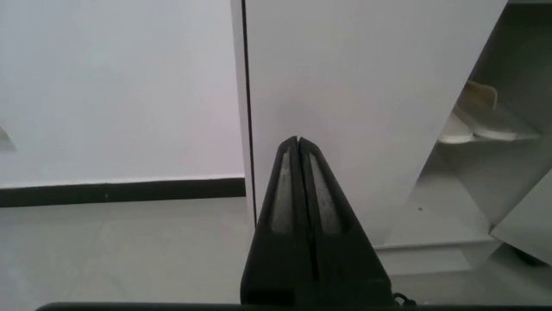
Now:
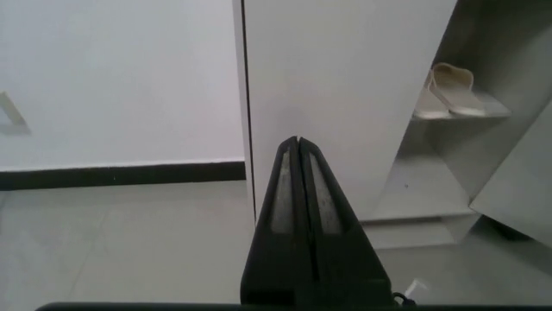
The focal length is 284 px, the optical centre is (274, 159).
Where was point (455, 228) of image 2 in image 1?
[472, 254]
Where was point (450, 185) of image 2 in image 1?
[468, 208]
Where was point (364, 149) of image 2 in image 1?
[380, 180]
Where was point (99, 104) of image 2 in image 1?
[88, 118]
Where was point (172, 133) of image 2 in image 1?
[168, 149]
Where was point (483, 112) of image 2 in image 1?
[511, 136]
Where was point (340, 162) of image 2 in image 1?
[352, 193]
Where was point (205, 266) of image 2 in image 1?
[202, 294]
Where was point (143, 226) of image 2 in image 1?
[136, 248]
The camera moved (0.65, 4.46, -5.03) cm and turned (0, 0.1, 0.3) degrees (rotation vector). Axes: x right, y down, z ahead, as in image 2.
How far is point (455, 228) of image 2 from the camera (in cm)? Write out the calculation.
In image 1: (472, 254)
Lens distortion: small
Without the rotation = (472, 254) rotated by (0, -0.1, -0.3) degrees = (472, 253)
Parallax in y = 253 - 228 = 25 px
Pixels from centre = 253 - 159 = 94 px
Depth = (focal length * move down - pixels from centre * move ahead) / parallax = (284 * 4.46 - 94 * (-5.03)) / 25 = (1266.64 - (-472.82)) / 25 = 1739.46 / 25 = 69.6 cm
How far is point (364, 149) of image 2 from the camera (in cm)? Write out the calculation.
In image 1: (380, 180)
Lens distortion: small
Without the rotation = (380, 180) rotated by (0, -0.1, -0.3) degrees = (380, 179)
Parallax in y = 179 - 149 = 30 px
Pixels from centre = 179 - 159 = 20 px
Depth = (focal length * move down - pixels from centre * move ahead) / parallax = (284 * 4.46 - 20 * (-5.03)) / 30 = (1266.64 - (-100.6)) / 30 = 1367.24 / 30 = 45.6 cm
